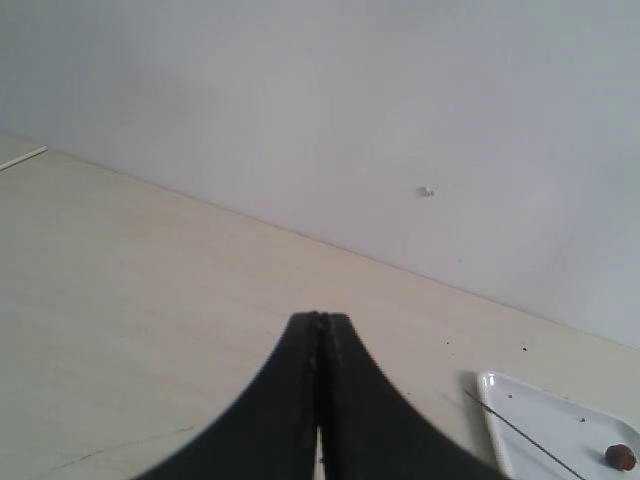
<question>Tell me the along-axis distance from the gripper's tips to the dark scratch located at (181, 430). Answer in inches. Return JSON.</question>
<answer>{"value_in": 6.9}</answer>
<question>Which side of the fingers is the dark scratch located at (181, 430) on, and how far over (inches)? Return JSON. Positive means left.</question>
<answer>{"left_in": 3.9}</answer>
